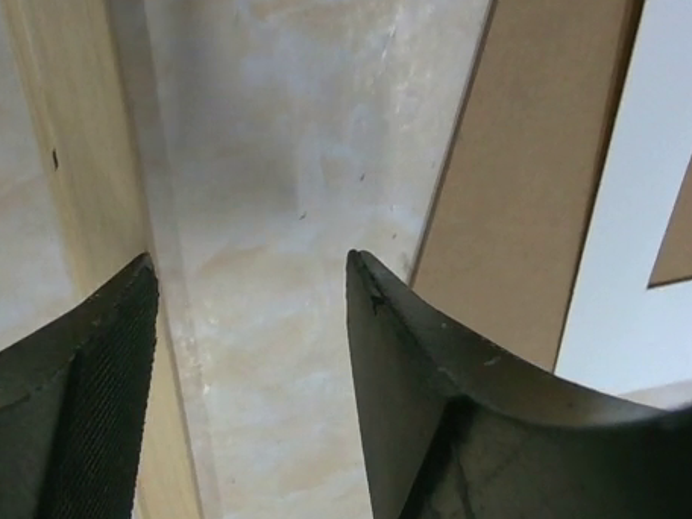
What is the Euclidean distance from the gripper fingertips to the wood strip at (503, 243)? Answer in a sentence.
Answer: The distance from the fingertips to the wood strip at (503, 243) is 79 millimetres.
